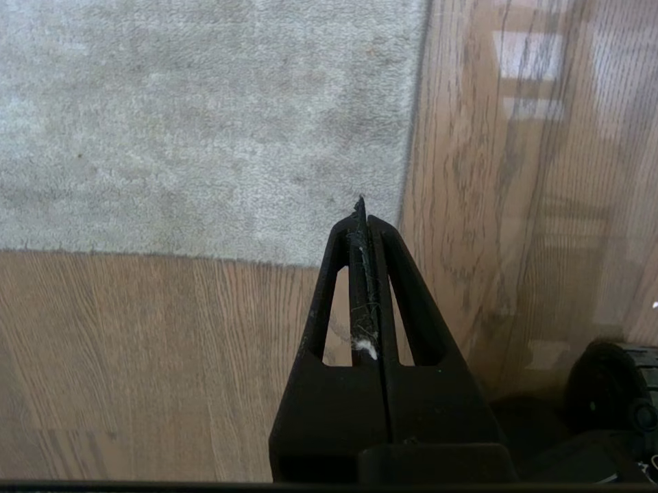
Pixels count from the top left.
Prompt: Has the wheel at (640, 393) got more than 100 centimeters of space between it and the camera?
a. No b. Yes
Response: a.

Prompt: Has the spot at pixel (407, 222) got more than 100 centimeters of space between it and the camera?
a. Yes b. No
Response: b.

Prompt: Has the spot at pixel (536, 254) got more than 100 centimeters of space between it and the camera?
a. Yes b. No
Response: b.

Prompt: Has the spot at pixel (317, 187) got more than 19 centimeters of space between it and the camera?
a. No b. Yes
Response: b.

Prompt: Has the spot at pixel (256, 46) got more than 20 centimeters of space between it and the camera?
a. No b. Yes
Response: b.

